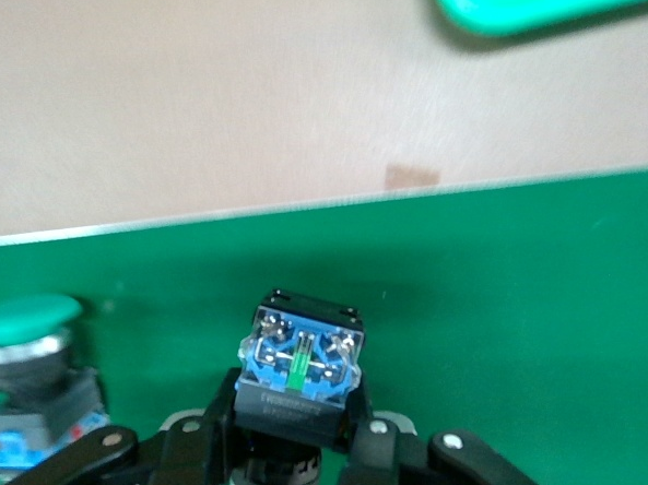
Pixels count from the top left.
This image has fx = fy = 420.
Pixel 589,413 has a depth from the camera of 16.8cm.
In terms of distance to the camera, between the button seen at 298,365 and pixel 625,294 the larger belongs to pixel 625,294.
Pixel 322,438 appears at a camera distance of 13.1cm.
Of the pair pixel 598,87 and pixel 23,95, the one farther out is pixel 23,95.
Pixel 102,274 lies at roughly 18.4cm from the camera.
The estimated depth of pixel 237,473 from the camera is 13.5cm.
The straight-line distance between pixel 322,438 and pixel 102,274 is 11.9cm.
